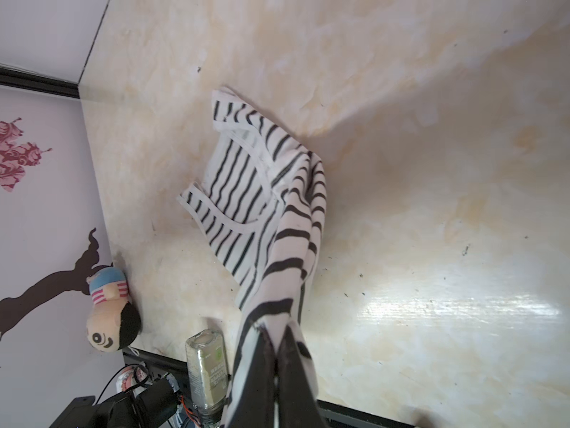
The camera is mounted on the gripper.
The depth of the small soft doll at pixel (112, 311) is 51.4 cm.
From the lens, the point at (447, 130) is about 17.1 cm away.
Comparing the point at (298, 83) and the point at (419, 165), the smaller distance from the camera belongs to the point at (419, 165).
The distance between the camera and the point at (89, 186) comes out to 68.3 cm.
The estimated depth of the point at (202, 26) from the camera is 30.9 cm.
